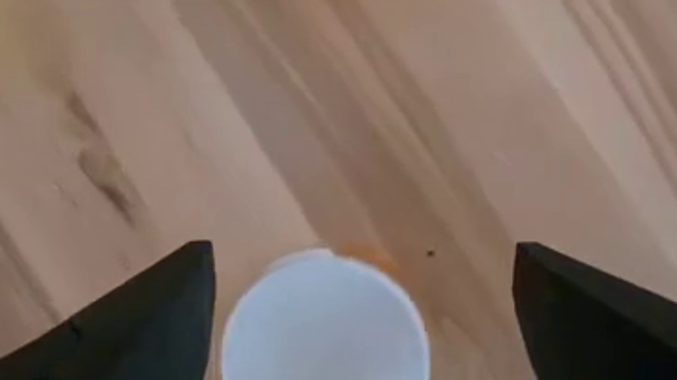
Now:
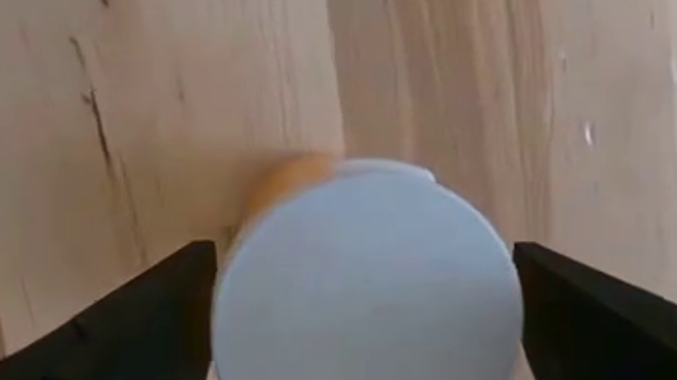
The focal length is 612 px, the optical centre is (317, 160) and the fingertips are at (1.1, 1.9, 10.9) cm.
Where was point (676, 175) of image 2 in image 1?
[594, 155]
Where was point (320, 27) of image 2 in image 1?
[269, 171]
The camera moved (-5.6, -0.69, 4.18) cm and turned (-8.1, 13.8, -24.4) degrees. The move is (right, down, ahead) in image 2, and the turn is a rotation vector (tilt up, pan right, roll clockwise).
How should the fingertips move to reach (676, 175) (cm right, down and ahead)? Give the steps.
In image 1: (594, 155)
Lens distortion: small
With the camera's turn undone = (594, 155) rotated by (8.1, -13.8, 24.4) degrees = (432, 151)
Disparity in x = 432 - 676 = -244 px
Pixels from centre = 432 - 317 = 115 px
Depth = (focal length * move right - pixels from centre * move ahead) / disparity = (612 * (-5.6) - 115 * 4.18) / (-244) = (-3427.2 - 480.7) / (-244) = -3907.9 / (-244) = 16.0 cm
Right of the camera = (x - centre x) * depth / focal length = (676 - 317) * 16.0 / 612 = 9.4 cm
Down from the camera = (y - centre y) * depth / focal length = (175 - 160) * 16.0 / 612 = 0.4 cm
From the fingertips = (right, down, depth) - fingertips = (9.4, 0.4, 16.0) - (1.1, 1.9, 10.9) = (8.3, -1.5, 5.1) cm
Is that point where the fingertips would close? no
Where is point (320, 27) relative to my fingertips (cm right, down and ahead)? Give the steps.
In image 1: (269, 171)
Lens distortion: small
With the camera's turn undone = (269, 171) rotated by (8.1, -13.8, 24.4) degrees = (137, 30)
Disparity in x = 137 - 320 = -183 px
Pixels from centre = 137 - 317 = -180 px
Depth = (focal length * move right - pixels from centre * move ahead) / disparity = (612 * (-5.6) - (-180) * 4.18) / (-183) = (-3427.2 - (-752.4)) / (-183) = -2674.8 / (-183) = 14.6 cm
Right of the camera = (x - centre x) * depth / focal length = (320 - 317) * 14.6 / 612 = 0.1 cm
Down from the camera = (y - centre y) * depth / focal length = (27 - 160) * 14.6 / 612 = -3.2 cm
From the fingertips = (right, down, depth) - fingertips = (0.1, -3.2, 14.6) - (1.1, 1.9, 10.9) = (-1.0, -5.1, 3.7) cm
Is that point where the fingertips would close? no
